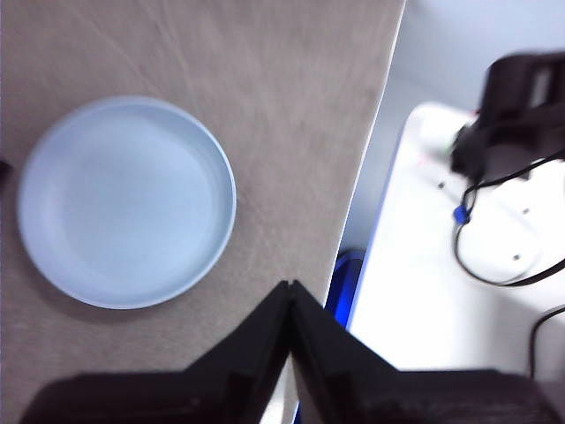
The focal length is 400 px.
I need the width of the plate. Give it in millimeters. 205
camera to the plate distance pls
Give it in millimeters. 404
